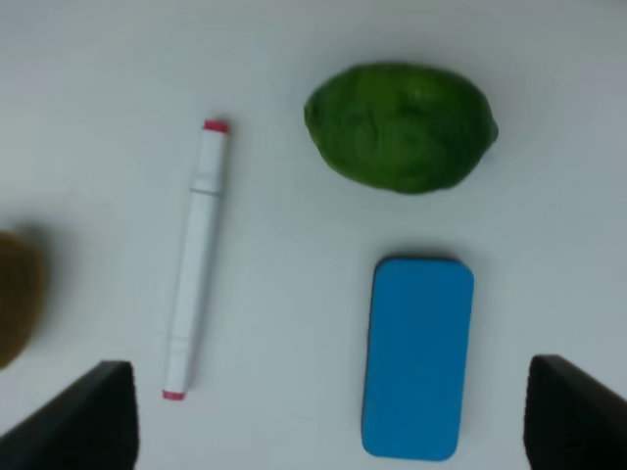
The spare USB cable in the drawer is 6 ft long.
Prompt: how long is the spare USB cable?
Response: 6 ft

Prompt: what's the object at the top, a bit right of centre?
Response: It looks like a dark green, slightly lumpy fruit or vegetable, possibly a fake one.

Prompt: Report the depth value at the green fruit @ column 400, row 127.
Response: Estimated at 25.0 cm.

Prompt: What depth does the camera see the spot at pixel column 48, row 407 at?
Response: Around 9.7 cm.

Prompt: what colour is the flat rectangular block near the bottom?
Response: blue

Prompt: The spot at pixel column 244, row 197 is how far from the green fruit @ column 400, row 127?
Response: About 10.5 cm.

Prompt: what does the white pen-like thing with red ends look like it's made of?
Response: plastic, by the look of it

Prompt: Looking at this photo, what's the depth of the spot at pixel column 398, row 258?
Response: The spot at pixel column 398, row 258 sits about 31.7 cm away.

